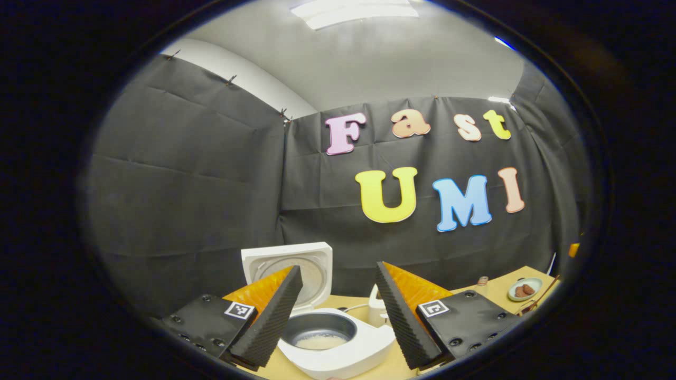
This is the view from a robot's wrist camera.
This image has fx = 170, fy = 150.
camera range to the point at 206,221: 614 millimeters
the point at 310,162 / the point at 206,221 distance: 776 millimeters
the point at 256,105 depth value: 1013 millimeters
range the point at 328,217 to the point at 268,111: 1060 millimeters
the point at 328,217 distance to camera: 960 millimeters
